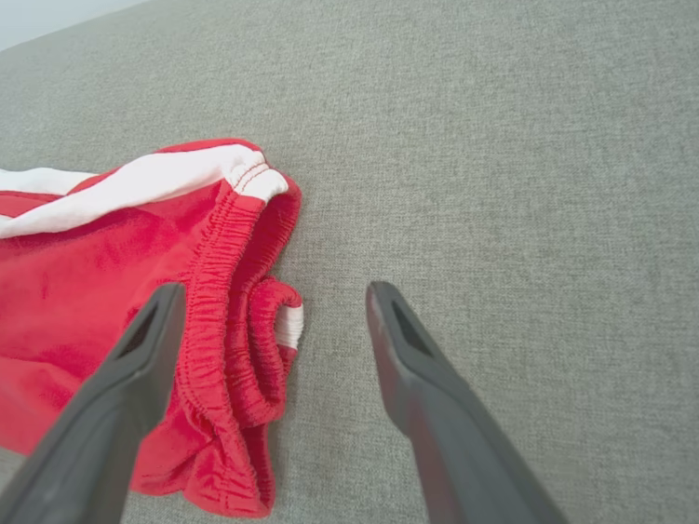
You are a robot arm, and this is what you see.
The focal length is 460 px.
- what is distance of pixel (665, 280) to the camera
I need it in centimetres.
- The range from the camera to pixel (665, 280) is 15.9 cm.
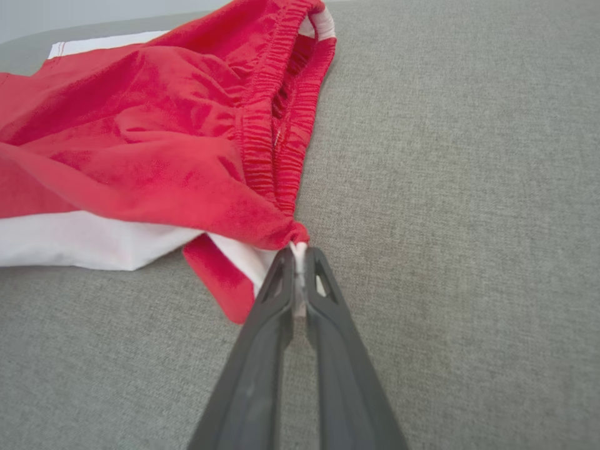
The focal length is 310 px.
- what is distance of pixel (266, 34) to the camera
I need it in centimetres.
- The range from the camera to pixel (266, 34) is 18.6 cm.
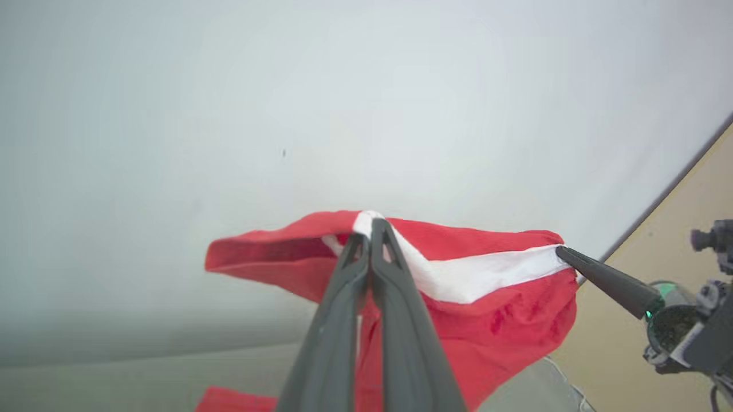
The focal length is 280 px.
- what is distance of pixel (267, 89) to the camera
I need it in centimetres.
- The range from the camera to pixel (267, 89) is 30.4 cm.
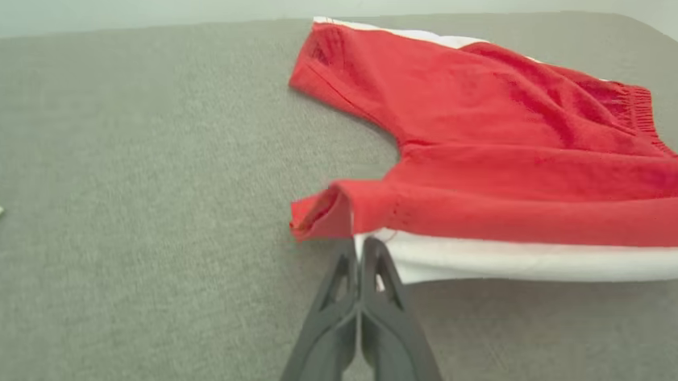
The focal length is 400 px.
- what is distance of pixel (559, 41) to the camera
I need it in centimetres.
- The range from the camera to pixel (559, 41) is 45.0 cm.
